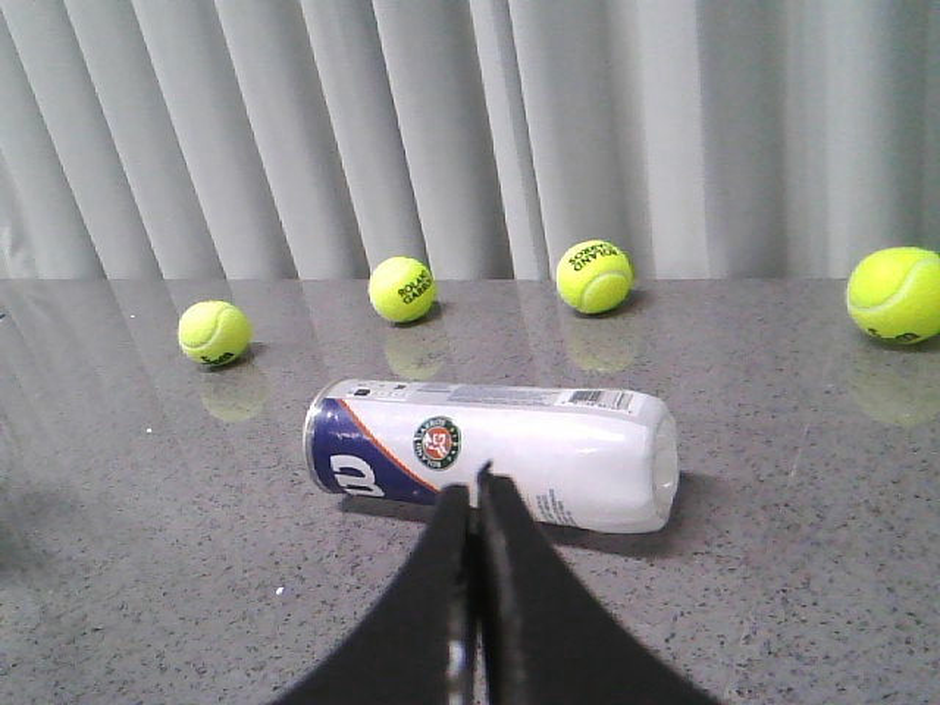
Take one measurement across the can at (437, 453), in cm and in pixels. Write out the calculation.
Actual span ≈ 21.4 cm
Edge pixels: (304, 448), (678, 463)
Span in the image = √((678 - 304)² + (463 - 448)²) = 374 px
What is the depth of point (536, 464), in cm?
36.2
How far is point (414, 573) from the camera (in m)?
0.085
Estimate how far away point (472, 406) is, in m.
0.391
